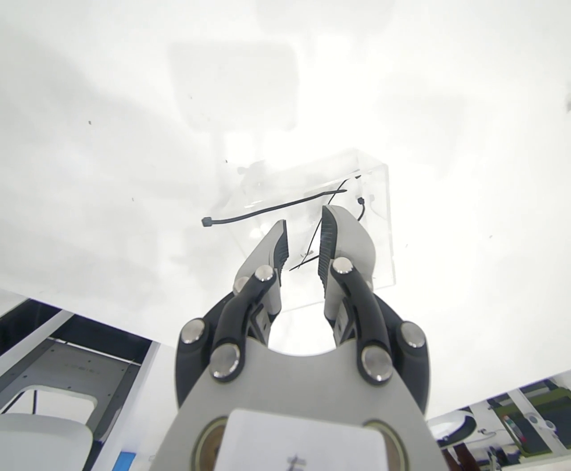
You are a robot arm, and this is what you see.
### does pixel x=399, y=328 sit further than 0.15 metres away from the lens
no

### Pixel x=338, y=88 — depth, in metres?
It's about 0.118 metres away.

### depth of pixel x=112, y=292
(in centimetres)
19.0 centimetres or so.

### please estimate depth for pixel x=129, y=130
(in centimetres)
I'd say 12.2 centimetres.

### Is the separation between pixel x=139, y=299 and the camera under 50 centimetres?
yes

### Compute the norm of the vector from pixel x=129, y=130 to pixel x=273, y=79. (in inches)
~3.7 inches

